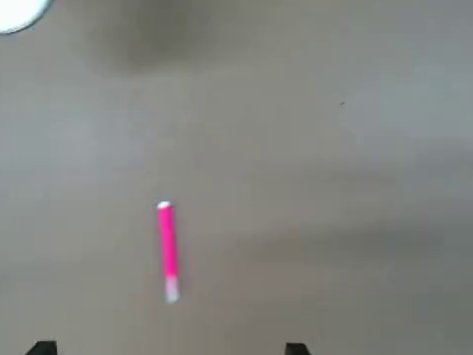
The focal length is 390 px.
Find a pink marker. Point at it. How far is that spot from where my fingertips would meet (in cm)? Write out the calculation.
Where the fingertips would meet: at (173, 348), depth ≈ 15.6 cm
Pink marker: at (165, 207), depth ≈ 49.9 cm
Forward = object depth - fingertip depth = 49.9 - 15.6 = 34.3 cm
Right of the fingertips ≈ -2.9 cm
Down from the fingertips ≈ -7.0 cm
Total distance = √(forward² + right² + down²) = √(34.3² + (-2.9)² + (-7.0)²) = 35.1 cm
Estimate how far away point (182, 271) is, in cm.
51.9
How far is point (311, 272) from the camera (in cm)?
51.2
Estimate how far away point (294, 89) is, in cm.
47.2
